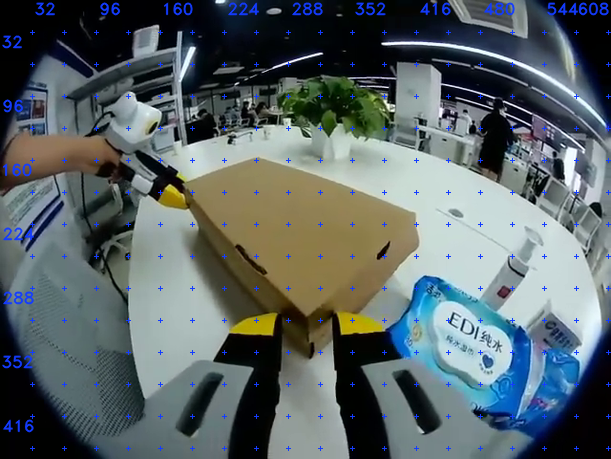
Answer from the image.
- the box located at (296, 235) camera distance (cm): 15
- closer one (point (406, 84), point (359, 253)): point (359, 253)
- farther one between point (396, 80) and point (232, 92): point (232, 92)
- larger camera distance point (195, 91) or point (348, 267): point (195, 91)
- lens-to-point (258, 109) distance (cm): 509
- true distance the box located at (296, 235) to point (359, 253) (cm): 5
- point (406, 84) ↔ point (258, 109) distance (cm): 423
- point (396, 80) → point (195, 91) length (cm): 603
